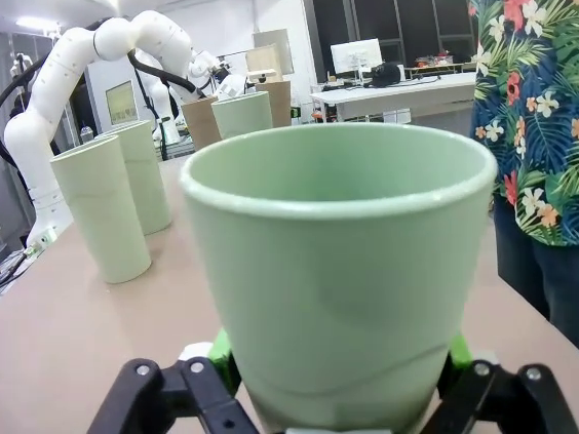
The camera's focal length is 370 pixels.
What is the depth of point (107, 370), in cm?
24.5
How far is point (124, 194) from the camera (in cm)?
37.0
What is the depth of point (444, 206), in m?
0.06
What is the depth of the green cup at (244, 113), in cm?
53.8
